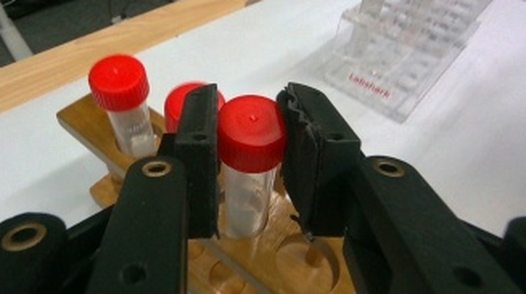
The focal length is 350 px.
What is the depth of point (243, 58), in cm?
35.6
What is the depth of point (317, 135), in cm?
7.4
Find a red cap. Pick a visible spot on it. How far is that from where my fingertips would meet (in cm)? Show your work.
Where the fingertips would meet: pixel (248, 126), depth ≈ 11.4 cm
Red cap: pixel (250, 119), depth ≈ 8.7 cm
Forward = object depth - fingertip depth = 8.7 - 11.4 = -2.7 cm
Right of the fingertips ≈ -0.2 cm
Down from the fingertips ≈ -0.3 cm
Distance = sqrt(forward^2 + right^2 + down^2) = sqrt((-2.7)^2 + (-0.2)^2 + (-0.3)^2) = 2.7 cm
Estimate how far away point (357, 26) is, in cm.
28.1
